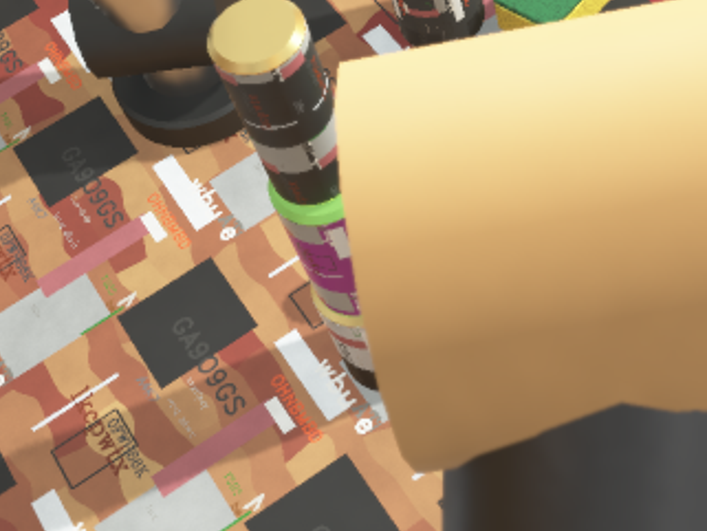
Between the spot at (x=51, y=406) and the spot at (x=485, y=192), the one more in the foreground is the spot at (x=485, y=192).
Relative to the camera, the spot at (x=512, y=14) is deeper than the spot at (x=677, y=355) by 83 centimetres.
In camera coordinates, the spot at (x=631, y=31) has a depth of 32 centimetres.
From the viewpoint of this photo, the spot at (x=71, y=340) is 111 centimetres away.
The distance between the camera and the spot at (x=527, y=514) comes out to 33 centimetres.
